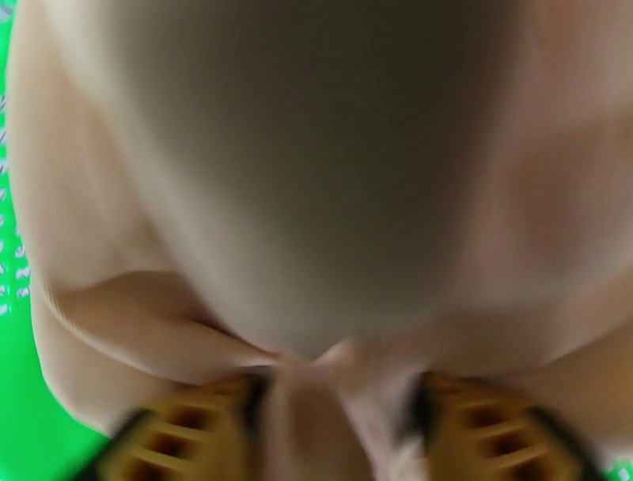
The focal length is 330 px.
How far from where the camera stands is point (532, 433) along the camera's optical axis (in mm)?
50

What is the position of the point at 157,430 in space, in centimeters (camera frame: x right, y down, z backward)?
(-3.7, 4.3, -5.5)

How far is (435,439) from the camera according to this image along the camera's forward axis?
6.8cm

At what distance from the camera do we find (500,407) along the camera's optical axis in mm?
64

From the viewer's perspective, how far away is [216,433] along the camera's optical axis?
0.06 m

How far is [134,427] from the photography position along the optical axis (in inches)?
2.09

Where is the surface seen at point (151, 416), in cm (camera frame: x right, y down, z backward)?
(-4.0, 4.1, -5.9)

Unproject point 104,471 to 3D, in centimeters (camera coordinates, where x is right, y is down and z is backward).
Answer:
(-4.1, 4.3, -3.7)

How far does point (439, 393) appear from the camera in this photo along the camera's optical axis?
0.07m

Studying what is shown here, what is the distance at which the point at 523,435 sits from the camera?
5.1cm

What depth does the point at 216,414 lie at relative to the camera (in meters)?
0.07

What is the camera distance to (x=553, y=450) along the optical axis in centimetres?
4.2
